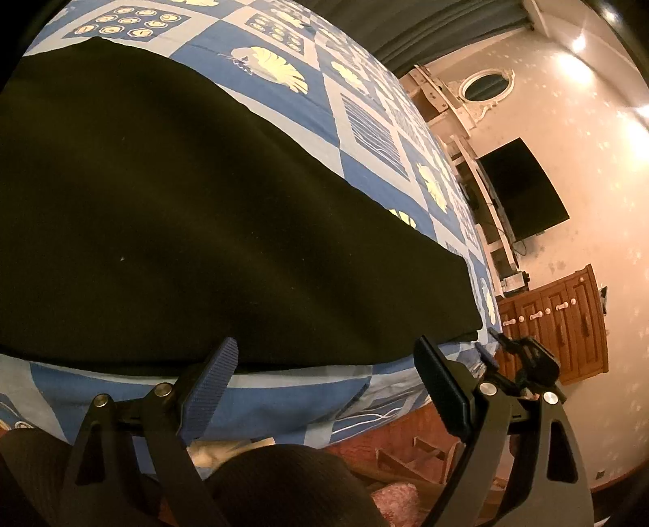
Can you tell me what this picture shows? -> A dark piece of fabric is spread over a blue and white patterned bedspread, with black gripper jaws in front and a television and wooden cabinet in the background.
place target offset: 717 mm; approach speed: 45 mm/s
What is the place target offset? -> 717 mm
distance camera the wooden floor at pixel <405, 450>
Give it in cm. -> approx. 78.2cm
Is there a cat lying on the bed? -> No, there is no cat on the bed.
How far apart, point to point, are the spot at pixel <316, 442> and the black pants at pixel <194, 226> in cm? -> approx. 24.6cm
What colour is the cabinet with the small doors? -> The cabinet is reddish brown.
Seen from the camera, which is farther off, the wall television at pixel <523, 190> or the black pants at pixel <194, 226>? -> the wall television
